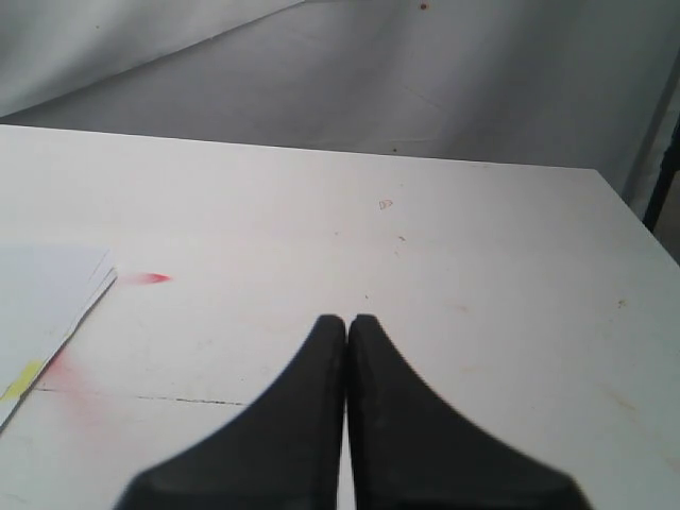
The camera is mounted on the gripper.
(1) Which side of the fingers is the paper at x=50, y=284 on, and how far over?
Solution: Estimate: 22.4 cm left.
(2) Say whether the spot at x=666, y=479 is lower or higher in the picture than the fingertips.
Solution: The spot at x=666, y=479 is lower in the picture.
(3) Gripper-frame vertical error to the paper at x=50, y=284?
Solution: Shift 10.8 cm down.
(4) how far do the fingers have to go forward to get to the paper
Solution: Estimated 27.5 cm.
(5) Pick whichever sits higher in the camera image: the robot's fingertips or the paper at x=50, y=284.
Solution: The paper at x=50, y=284 is higher in the camera image.
